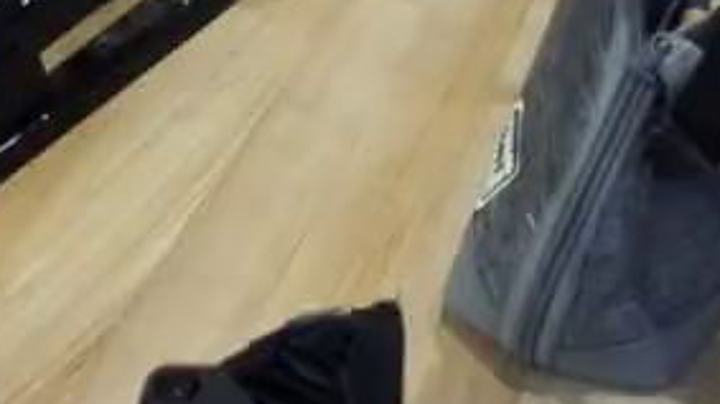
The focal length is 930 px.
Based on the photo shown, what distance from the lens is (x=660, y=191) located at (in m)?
0.254

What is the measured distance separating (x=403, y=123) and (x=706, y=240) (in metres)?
0.155

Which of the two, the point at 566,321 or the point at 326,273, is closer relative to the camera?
the point at 566,321

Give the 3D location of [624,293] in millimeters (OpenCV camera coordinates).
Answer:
(74, 26, 255)

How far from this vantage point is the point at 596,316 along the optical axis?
0.254 m

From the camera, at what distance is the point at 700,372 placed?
0.926 feet

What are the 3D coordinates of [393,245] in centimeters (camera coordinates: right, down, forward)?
(1.2, 1.6, 33.5)

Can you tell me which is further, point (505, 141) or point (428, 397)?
point (505, 141)

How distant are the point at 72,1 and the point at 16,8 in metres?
0.024

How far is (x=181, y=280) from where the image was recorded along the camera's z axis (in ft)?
1.077

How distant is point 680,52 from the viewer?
0.790 feet

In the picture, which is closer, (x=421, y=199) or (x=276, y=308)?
(x=276, y=308)

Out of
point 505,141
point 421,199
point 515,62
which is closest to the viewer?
point 505,141

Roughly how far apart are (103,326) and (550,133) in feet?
0.529

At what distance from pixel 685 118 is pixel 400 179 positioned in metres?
0.150

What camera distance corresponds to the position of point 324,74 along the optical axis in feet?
1.385

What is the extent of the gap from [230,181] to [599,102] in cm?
16.5

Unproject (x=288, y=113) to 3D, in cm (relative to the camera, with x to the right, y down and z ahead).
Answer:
(-3.0, -3.8, 40.1)

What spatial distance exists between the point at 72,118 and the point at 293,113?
9.3 cm

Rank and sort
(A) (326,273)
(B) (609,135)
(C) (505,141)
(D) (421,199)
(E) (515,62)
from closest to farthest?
(B) (609,135)
(C) (505,141)
(A) (326,273)
(D) (421,199)
(E) (515,62)

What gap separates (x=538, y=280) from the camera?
25.5cm

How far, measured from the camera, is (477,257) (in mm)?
283

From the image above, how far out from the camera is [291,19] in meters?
0.463
